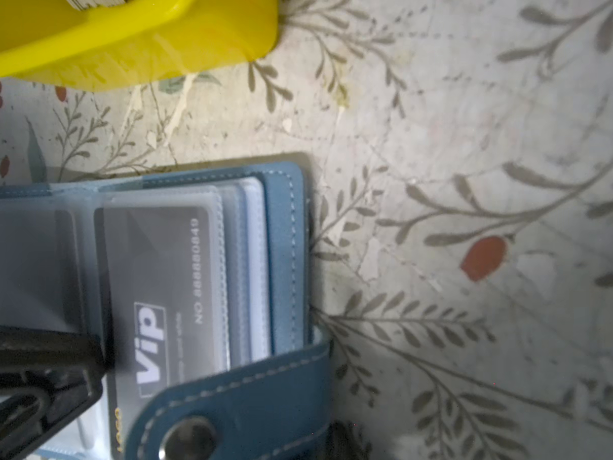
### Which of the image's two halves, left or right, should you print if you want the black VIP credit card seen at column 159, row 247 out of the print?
Right.

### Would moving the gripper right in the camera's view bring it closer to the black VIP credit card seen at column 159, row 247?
No.

